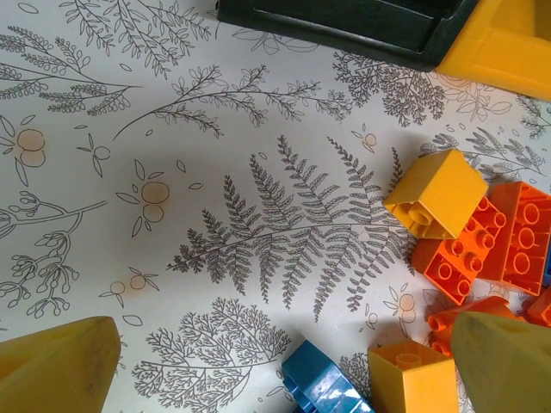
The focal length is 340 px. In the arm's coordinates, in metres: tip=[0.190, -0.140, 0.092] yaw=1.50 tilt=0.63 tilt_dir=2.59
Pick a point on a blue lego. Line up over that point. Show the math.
Blue lego: at (324, 383)
Spot straight below the gripper: (231, 290)
Offset right in the image ≈ 0.036 m
Offset up in the image ≈ -0.040 m
Image right, in the arm's axes = (cos(yaw), sin(yaw)) = (cos(1.50), sin(1.50)) = (0.071, 0.997)
Image up, in the arm's axes = (-sin(yaw), cos(yaw)) = (-0.997, 0.071)
Move = offset right * image right + offset up * image up = 0.036 * (0.071, 0.997) + (-0.040) * (-0.997, 0.071) = (0.042, 0.033) m
Goal = tip + move = (0.190, -0.140) + (0.042, 0.033) = (0.232, -0.107) m
Length of the move = sqrt(0.042^2 + 0.033^2) = 0.053 m
Lined up before moving (within 0.02 m)? 0.053 >= 0.02, so no
